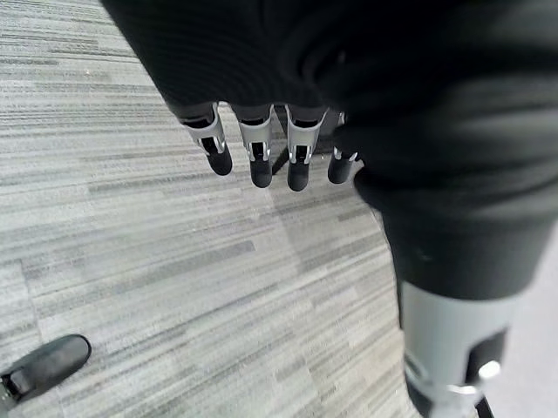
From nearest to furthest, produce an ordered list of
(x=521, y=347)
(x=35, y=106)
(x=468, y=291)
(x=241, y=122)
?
1. (x=468, y=291)
2. (x=241, y=122)
3. (x=35, y=106)
4. (x=521, y=347)

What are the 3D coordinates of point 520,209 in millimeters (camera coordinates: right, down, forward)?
(43, -3, 50)

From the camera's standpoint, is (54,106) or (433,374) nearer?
(433,374)

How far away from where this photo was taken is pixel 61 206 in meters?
0.510

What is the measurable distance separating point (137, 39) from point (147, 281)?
1.824ft

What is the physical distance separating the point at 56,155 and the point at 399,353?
3.157ft

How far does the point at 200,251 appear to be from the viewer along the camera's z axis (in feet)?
1.999

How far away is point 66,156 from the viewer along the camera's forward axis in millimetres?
540

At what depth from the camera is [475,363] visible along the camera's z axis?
0.072 metres

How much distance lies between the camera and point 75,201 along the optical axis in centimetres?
52.4

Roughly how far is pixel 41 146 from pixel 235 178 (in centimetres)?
38.6

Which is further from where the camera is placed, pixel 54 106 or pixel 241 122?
pixel 54 106

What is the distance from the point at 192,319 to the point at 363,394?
1.553ft

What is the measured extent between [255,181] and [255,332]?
1.662 feet

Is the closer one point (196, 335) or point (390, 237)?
point (390, 237)

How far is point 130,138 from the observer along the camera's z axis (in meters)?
0.612

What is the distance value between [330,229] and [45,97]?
724mm

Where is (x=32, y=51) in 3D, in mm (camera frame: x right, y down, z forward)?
(-528, -364, 567)

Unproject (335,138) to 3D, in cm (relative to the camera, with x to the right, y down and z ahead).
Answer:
(1.3, -2.2, 6.9)

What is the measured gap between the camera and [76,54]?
610mm

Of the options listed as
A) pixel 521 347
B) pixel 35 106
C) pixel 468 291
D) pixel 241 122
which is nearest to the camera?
pixel 468 291

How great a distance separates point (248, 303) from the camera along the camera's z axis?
0.627m

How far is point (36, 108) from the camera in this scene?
1.770 feet
